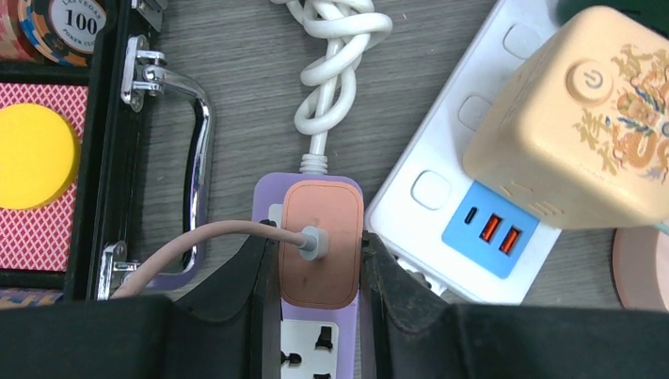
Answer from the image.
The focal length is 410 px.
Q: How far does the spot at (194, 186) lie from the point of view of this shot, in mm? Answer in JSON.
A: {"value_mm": 201}
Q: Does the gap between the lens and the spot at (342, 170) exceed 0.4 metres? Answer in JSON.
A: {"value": false}
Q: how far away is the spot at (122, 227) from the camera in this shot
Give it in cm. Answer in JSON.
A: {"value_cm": 18.6}
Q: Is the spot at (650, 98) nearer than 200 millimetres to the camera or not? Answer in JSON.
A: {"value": true}
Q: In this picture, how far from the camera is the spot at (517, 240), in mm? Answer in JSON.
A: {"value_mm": 178}
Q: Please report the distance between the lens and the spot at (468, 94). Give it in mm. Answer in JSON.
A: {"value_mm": 187}
